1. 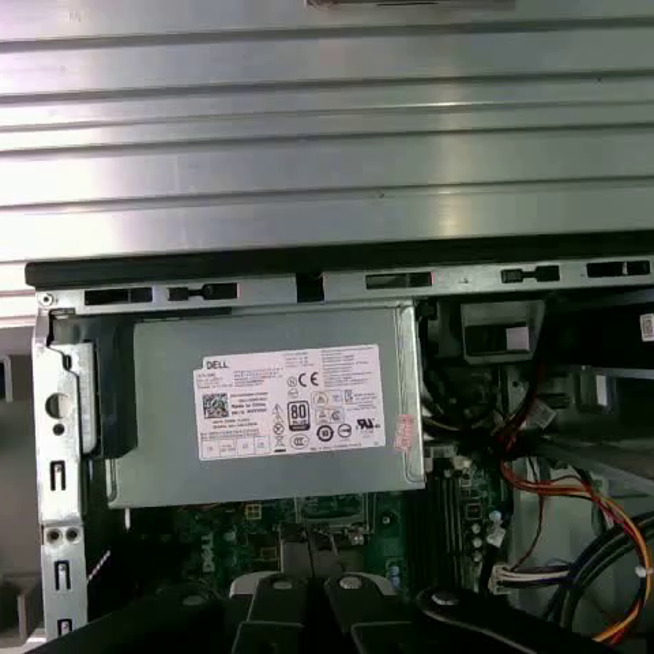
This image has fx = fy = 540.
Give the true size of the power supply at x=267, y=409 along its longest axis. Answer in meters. 0.117 m
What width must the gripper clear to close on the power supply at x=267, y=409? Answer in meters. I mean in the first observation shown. 0.076 m
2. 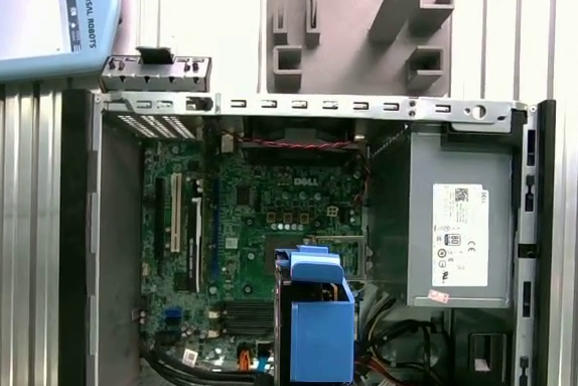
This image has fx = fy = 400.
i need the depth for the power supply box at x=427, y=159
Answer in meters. 0.302 m
